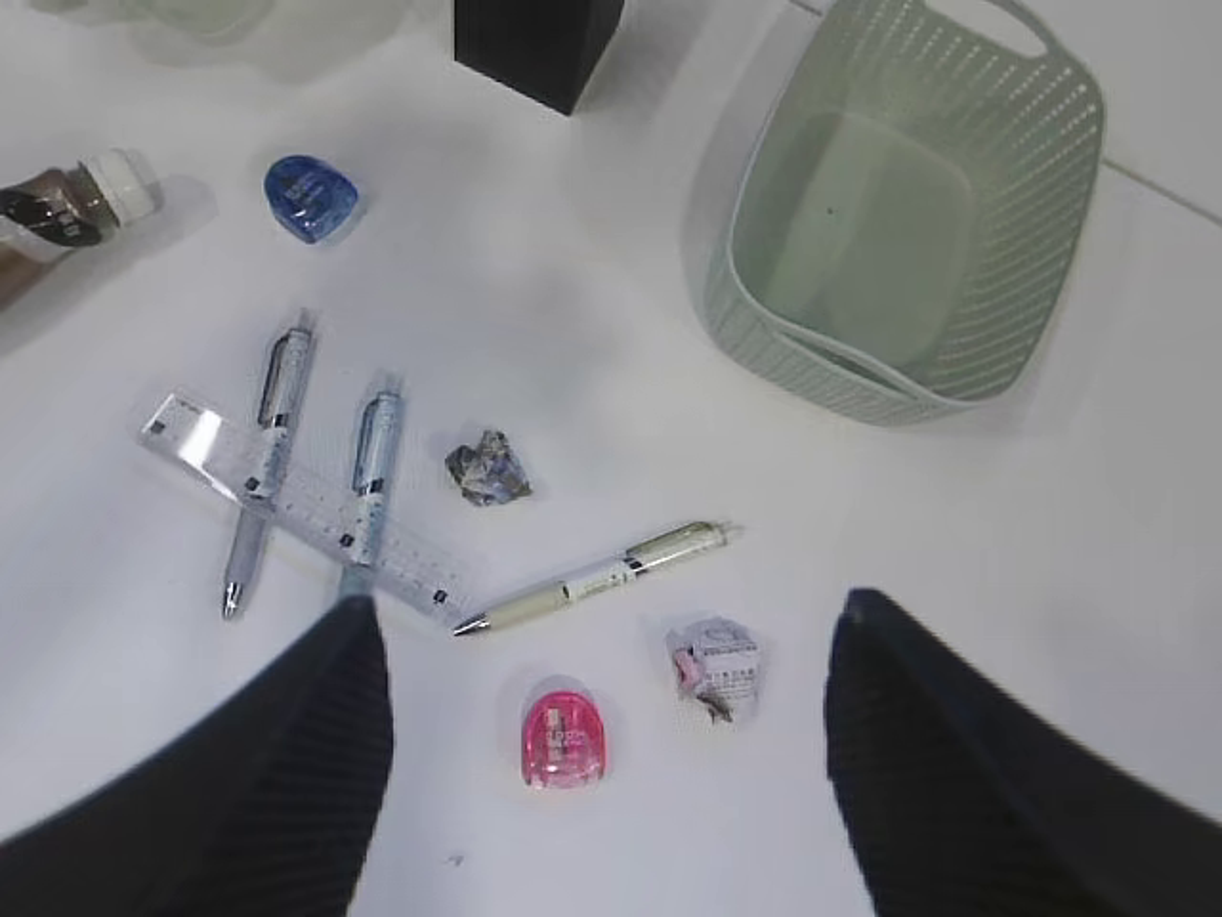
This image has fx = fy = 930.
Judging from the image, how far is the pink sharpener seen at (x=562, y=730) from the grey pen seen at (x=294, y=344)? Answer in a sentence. The Euclidean distance from the pink sharpener seen at (x=562, y=730) to the grey pen seen at (x=294, y=344) measures 0.22 m.
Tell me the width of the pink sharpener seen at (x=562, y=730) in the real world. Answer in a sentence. The physical width of the pink sharpener seen at (x=562, y=730) comes out to 0.04 m.
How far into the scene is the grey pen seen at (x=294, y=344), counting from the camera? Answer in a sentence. In camera coordinates, the grey pen seen at (x=294, y=344) has a depth of 0.45 m.
